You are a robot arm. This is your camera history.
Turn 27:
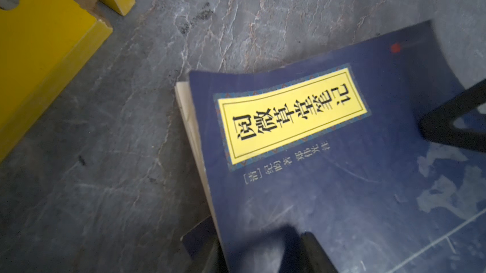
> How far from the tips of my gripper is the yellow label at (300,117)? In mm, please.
68
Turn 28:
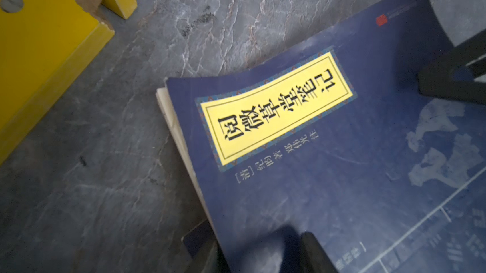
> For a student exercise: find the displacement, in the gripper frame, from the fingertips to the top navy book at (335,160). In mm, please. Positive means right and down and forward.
45, -27, 30
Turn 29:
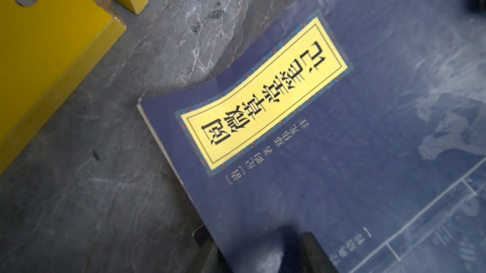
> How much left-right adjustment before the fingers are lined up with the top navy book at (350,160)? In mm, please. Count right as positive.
50
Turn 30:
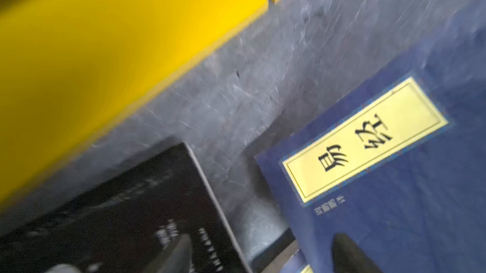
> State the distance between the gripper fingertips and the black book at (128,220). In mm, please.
83
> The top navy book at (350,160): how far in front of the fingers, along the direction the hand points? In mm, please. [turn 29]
23
